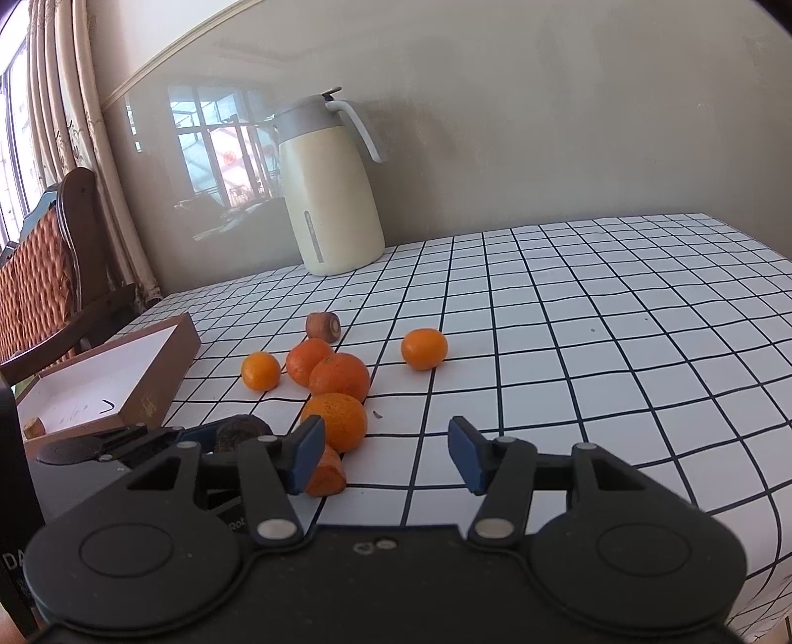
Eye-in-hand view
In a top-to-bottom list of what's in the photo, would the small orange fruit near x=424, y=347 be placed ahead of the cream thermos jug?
no
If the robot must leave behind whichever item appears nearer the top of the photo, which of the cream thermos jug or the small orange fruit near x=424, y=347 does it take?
the small orange fruit
